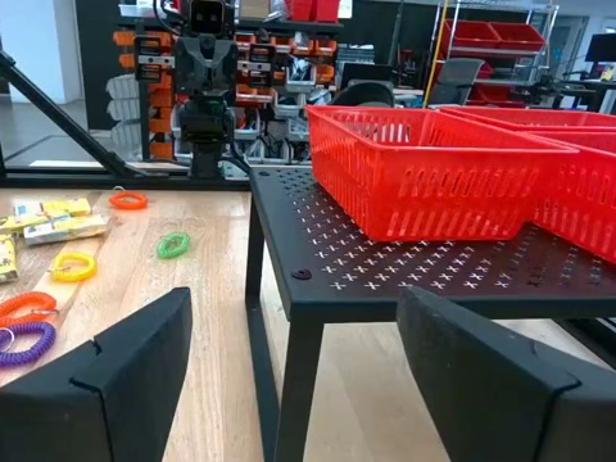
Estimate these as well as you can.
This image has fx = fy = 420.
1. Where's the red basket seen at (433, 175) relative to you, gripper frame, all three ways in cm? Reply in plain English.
7.9 centimeters right, 1.0 centimeters up and 10.9 centimeters forward.
